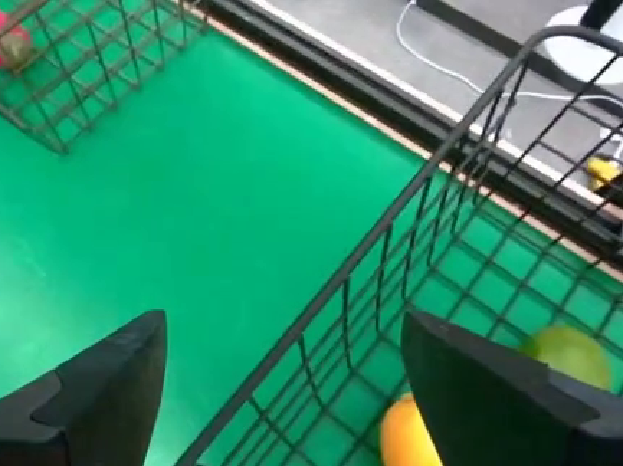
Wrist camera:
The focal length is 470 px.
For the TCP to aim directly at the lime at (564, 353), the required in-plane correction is fourteen centimetres to the right and seven centimetres down.
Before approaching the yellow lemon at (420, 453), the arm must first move seven centimetres to the right and eleven centimetres down.
